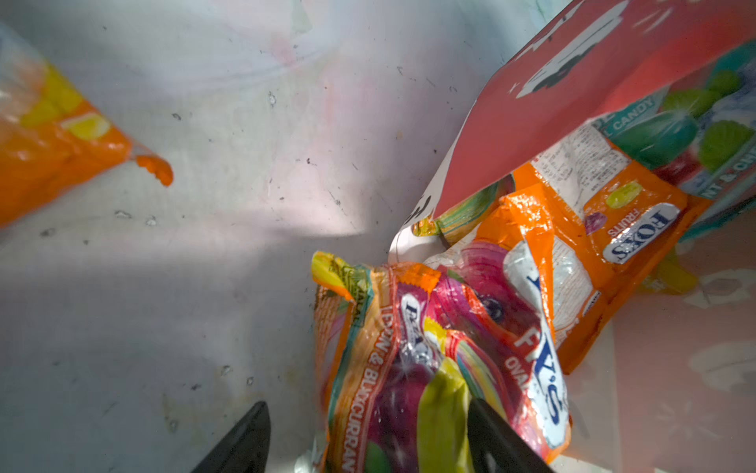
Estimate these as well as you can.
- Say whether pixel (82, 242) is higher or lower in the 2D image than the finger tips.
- Higher.
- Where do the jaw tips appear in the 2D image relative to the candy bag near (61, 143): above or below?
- Below.
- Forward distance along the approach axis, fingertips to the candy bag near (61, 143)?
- 0.6 centimeters.
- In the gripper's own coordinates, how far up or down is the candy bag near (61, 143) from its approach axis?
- 8.3 centimeters up.
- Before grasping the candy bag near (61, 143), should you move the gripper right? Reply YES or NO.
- NO.
